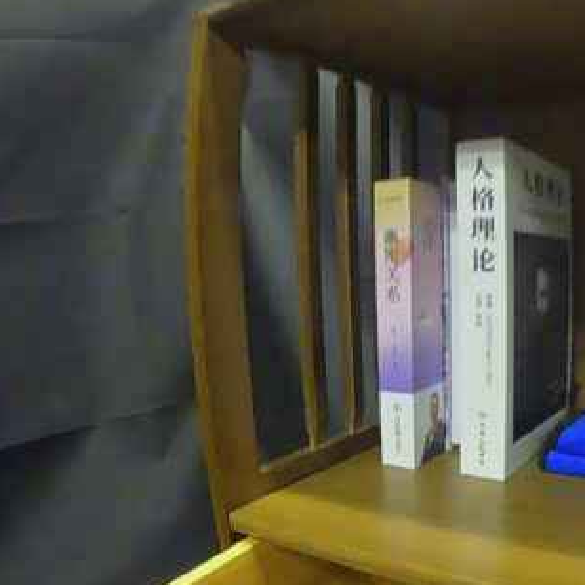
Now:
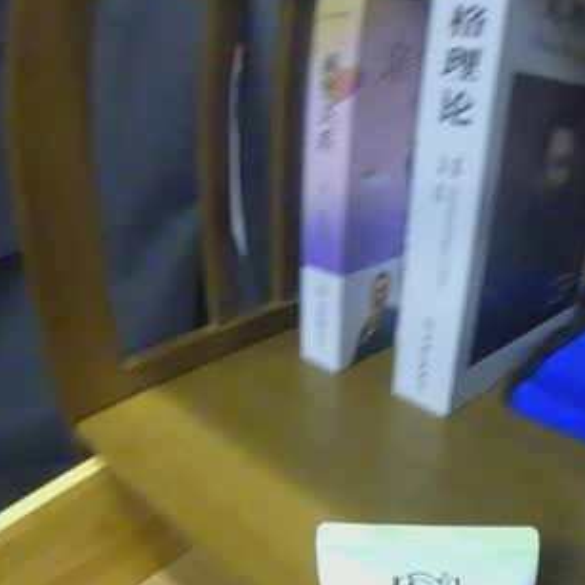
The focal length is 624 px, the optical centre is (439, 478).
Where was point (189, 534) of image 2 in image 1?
[364, 564]
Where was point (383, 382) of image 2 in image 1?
[451, 468]
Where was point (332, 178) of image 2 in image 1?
[400, 320]
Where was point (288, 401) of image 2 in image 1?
[381, 494]
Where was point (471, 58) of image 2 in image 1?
[489, 224]
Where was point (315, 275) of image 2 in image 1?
[391, 396]
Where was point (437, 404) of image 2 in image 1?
[496, 473]
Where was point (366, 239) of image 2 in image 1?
[424, 366]
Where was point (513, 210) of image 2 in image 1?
[523, 330]
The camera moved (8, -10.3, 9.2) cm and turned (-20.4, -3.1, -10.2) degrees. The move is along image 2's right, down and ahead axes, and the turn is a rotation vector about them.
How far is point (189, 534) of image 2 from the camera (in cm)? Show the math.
Match in image 1: (364, 564)
Lens distortion: too large to triangulate
Depth by eye ≈ 24.3 cm
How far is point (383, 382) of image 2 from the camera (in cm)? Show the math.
Match in image 1: (451, 468)
Lens distortion: too large to triangulate
Depth by eye ≈ 34.0 cm
